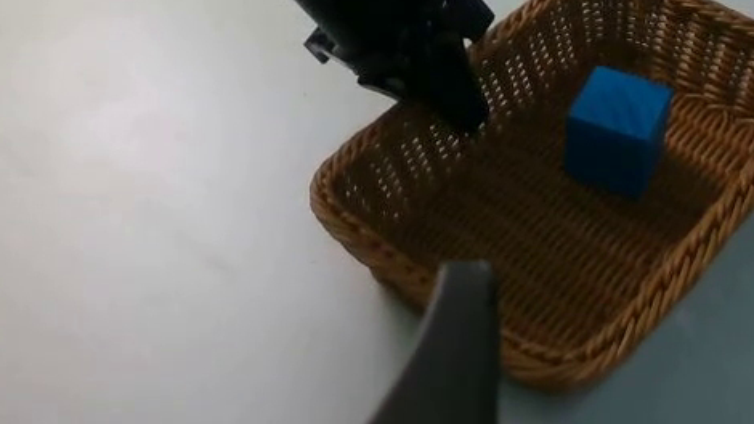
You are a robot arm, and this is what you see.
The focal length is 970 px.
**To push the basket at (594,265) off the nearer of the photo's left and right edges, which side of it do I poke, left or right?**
left

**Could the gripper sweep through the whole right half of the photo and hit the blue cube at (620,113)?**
yes

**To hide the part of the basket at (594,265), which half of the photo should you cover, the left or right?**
right

